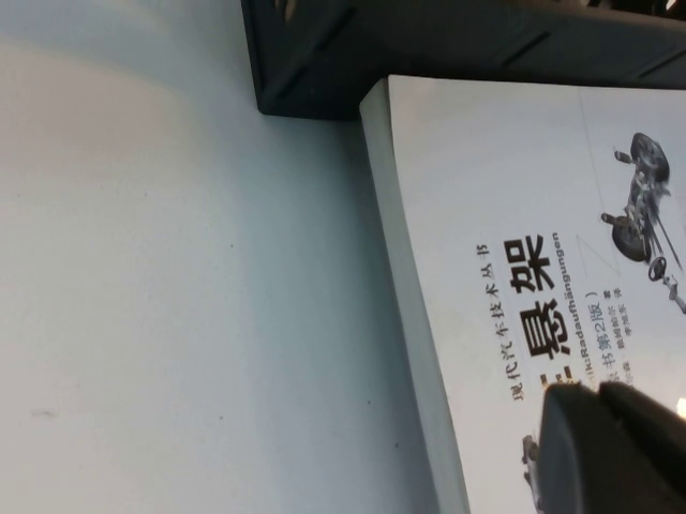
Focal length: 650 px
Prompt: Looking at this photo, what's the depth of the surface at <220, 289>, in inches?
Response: 10.7

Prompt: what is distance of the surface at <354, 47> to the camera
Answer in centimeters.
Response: 24.6

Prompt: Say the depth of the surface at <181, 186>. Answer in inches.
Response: 10.9

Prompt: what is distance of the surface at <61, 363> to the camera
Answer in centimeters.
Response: 23.7

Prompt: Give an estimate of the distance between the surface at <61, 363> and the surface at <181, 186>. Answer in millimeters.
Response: 87

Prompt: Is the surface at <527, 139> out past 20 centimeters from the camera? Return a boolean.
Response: true

